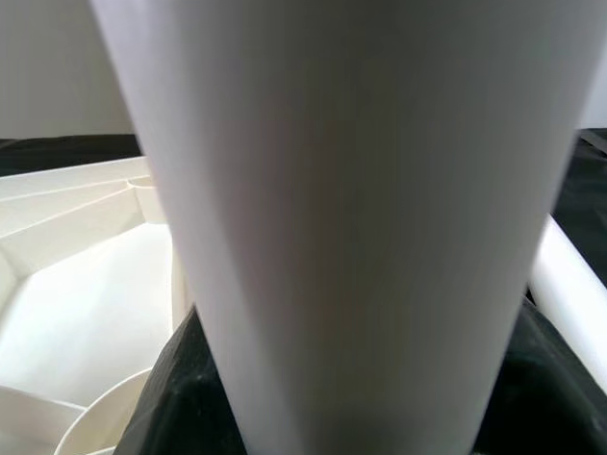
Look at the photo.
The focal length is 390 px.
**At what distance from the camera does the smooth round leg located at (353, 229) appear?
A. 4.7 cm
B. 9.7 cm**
A

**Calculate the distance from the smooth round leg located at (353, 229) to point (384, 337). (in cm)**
1.7 cm

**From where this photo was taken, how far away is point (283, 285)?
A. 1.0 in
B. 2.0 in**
B

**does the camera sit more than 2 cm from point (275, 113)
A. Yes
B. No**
A

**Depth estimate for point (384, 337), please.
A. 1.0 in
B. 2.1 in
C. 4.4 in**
B

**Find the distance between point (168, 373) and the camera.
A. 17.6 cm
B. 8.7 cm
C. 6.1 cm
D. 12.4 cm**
C

